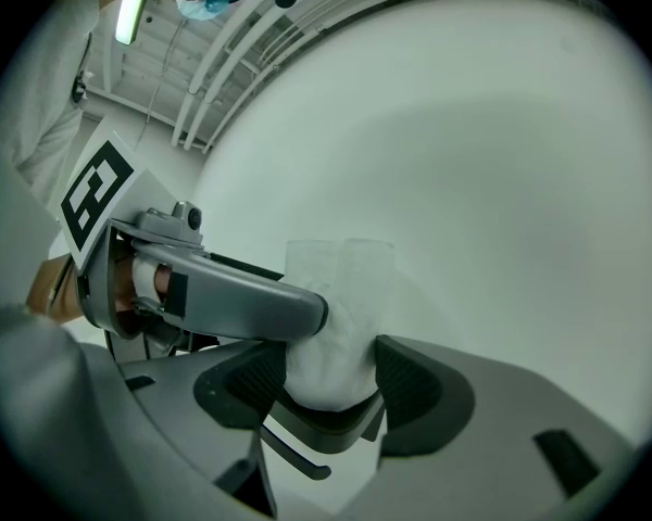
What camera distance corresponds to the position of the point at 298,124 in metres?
0.376

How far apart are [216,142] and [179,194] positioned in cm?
83.2

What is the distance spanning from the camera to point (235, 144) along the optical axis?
79.2cm

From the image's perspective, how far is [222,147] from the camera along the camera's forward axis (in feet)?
3.680

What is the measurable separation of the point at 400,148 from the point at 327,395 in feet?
0.971

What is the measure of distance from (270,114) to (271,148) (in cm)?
29.5

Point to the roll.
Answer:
(329,343)

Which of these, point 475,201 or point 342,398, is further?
point 475,201

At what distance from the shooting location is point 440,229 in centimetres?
15.8

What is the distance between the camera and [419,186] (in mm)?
177

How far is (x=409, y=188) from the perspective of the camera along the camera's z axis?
0.185 meters

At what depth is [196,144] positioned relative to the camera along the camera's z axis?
1476mm

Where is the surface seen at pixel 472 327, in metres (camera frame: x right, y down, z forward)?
(0.144, 0.067, 0.124)

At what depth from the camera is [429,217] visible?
0.547 feet

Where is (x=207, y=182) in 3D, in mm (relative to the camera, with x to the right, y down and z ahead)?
(-1002, -649, 1121)

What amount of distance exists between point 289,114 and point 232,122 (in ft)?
4.656
